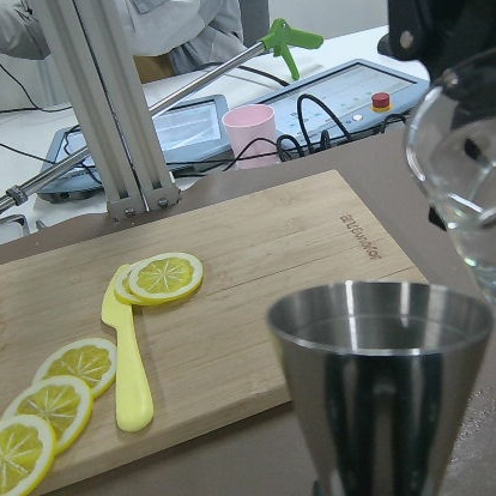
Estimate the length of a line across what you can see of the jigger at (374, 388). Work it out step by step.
True size: about 3.6 cm
Edges: (289, 388), (471, 388)
Size in pixels = 471 - 289 = 182 px
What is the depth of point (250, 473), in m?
0.325
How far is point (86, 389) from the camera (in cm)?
35.5
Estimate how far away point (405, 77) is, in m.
0.986
